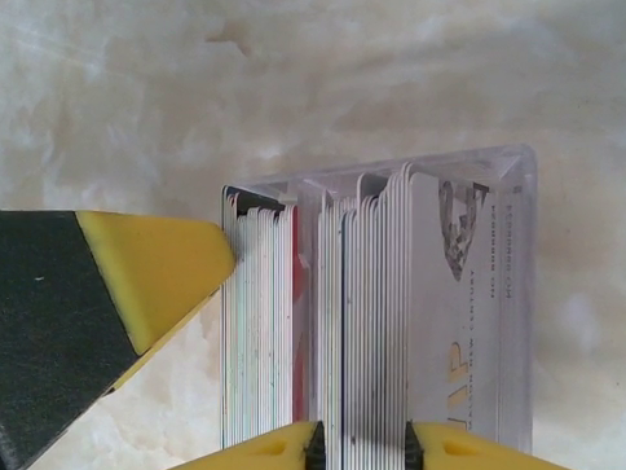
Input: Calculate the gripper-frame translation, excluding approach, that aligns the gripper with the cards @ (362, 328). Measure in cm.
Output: left: 0.0cm, then up: 0.7cm
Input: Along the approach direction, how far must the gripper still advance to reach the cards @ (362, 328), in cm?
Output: 2.8cm
